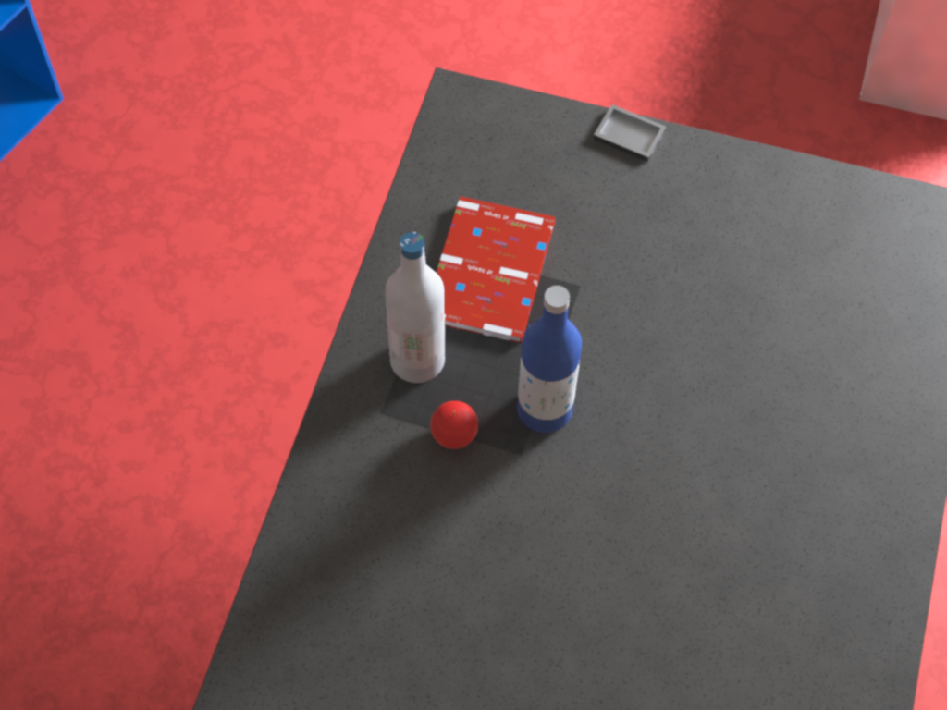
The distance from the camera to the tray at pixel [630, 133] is 2.40 metres.
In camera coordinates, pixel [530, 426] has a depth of 2.16 metres.
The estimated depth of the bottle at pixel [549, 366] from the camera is 2.00 metres.
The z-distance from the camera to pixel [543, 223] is 2.31 metres.
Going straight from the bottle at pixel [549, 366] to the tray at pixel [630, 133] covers 0.55 metres.
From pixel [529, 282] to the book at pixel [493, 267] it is 0.06 metres.
